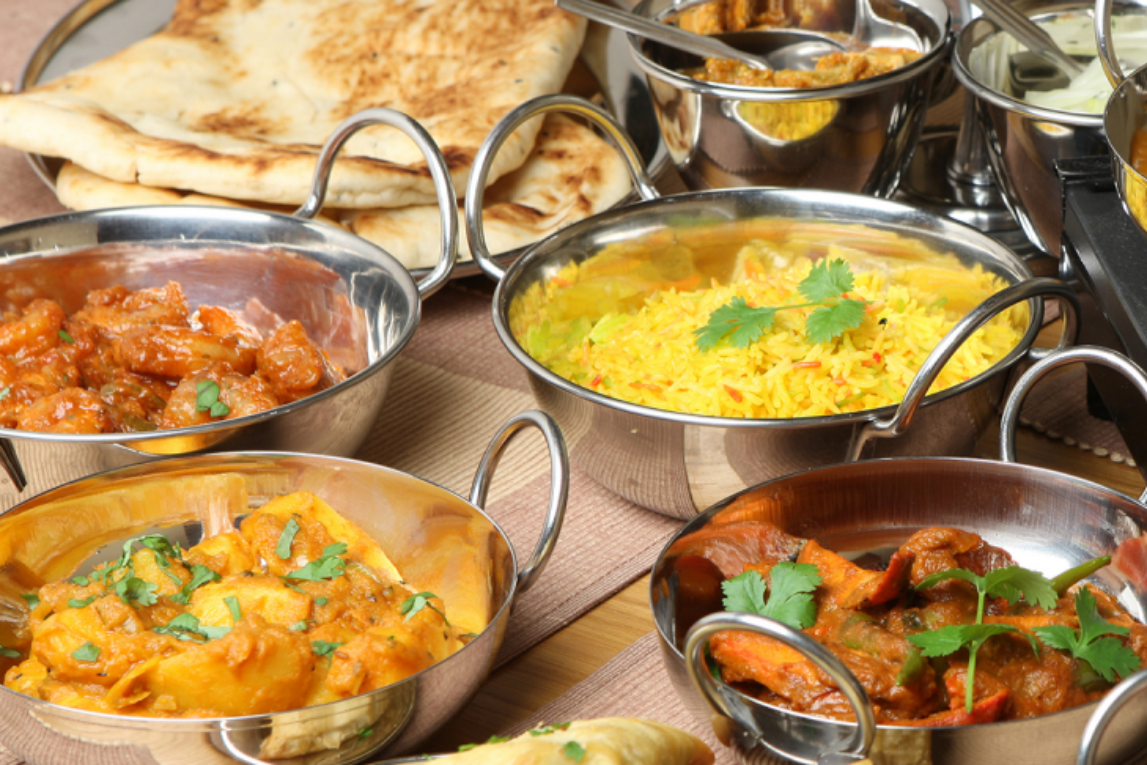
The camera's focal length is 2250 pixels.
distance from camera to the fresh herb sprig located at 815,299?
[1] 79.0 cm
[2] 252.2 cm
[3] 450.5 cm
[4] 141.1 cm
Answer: 1
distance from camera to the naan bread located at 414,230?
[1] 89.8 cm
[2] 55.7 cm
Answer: 1
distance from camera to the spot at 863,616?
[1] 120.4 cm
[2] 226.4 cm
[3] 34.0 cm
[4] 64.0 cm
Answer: 4
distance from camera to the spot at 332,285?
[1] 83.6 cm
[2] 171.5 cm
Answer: 1
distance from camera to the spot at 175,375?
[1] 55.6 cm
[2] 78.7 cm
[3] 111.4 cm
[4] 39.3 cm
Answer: 2
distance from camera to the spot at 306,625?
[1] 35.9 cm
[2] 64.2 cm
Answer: 2
